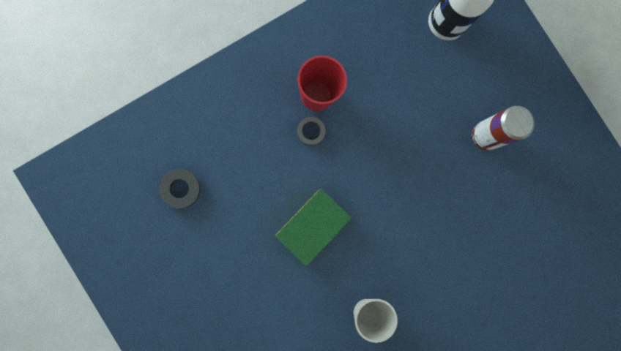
For this image, determine the depth of the cup at 375,319. Roughly is fine.
951mm
Compute the depth of the can at 503,128 in camera coordinates. Roughly is fine.
865mm
In this picture, how far from the camera is point 301,126? Roughly is fine.
957mm
I'd like the distance from the camera to point 403,103. Roughly is fine.
993mm
